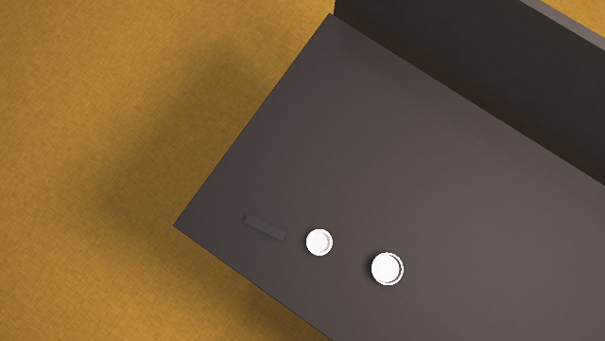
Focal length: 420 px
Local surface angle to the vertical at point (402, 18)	0 deg
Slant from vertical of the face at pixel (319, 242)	90 deg
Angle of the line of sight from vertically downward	10 deg
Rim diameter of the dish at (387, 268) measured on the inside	6.0 centimetres
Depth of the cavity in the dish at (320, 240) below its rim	0.8 centimetres
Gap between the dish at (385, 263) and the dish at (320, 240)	9.3 centimetres
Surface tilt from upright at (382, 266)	90 deg
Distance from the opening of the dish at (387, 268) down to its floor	1.4 centimetres
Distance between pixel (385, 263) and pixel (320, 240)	14.7 centimetres
